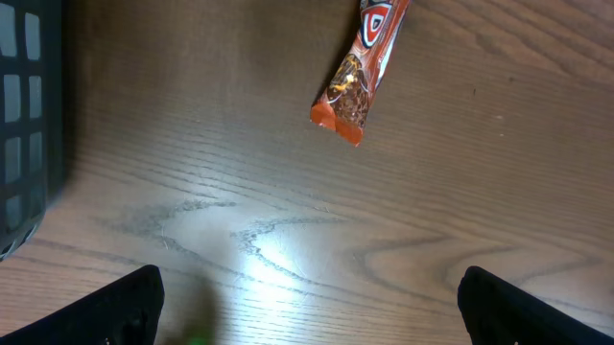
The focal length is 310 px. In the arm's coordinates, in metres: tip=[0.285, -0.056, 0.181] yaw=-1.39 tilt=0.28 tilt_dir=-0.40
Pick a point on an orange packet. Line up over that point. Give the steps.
Orange packet: at (340, 109)
Going straight down, the gripper lands at: (274, 164)
Gap right in the picture ≈ 0.052 m
Gap up in the picture ≈ 0.050 m
Picture right, in the arm's axes = (cos(yaw), sin(yaw)) = (cos(-1.39), sin(-1.39)) = (0.180, -0.984)
Picture up, in the arm's axes = (-sin(yaw), cos(yaw)) = (0.984, 0.180)
Move = gap right × picture right + gap up × picture up = 0.052 × (0.180, -0.984) + 0.050 × (0.984, 0.180) = (0.059, -0.042) m
Goal = tip + move = (0.285, -0.056) + (0.059, -0.042) = (0.344, -0.098) m
Length of the move = √(0.059² + (-0.042)²) = 0.072 m
Lined up before the move (within 0.02 m)? 0.072 ≥ 0.02, so no
